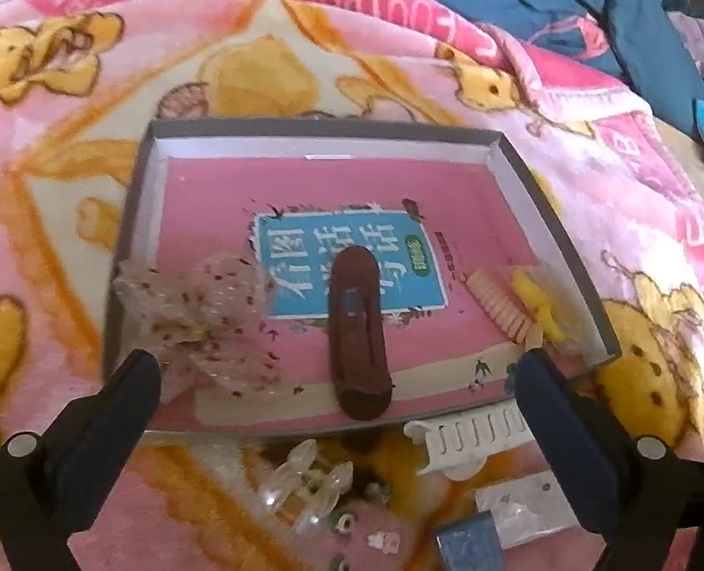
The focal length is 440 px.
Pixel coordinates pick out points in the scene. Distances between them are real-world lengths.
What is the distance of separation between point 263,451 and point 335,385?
0.177 ft

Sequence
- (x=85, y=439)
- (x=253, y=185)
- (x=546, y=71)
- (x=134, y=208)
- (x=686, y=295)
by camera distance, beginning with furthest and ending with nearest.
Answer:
(x=546, y=71) > (x=686, y=295) > (x=253, y=185) > (x=134, y=208) > (x=85, y=439)

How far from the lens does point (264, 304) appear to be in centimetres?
23.3

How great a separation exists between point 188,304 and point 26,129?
0.268m

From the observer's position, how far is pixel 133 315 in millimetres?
211

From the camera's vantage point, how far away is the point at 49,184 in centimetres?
27.3

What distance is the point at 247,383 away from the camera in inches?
8.27

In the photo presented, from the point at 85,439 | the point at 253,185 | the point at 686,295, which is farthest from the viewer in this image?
the point at 686,295

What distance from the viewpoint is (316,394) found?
0.233m

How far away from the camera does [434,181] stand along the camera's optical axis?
1.177ft

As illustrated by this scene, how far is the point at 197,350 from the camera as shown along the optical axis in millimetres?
213

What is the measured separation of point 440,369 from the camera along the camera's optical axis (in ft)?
0.862

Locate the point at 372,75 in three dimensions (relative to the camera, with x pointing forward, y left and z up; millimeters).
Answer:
(428, -24, 224)

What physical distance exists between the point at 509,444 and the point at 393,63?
398mm

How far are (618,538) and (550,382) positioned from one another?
4.6 centimetres

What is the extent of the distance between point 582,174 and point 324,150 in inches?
10.62

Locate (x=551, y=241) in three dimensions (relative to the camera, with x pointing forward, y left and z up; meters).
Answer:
(0.319, -0.158, 0.032)

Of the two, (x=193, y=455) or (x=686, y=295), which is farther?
(x=686, y=295)

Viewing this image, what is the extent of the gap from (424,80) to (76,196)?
14.41 inches

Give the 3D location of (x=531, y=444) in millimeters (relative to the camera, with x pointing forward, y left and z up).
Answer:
(244, -111, -102)

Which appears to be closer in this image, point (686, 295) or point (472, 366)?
point (472, 366)

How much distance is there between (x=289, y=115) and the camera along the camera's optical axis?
0.371 m

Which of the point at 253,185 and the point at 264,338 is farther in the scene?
the point at 253,185
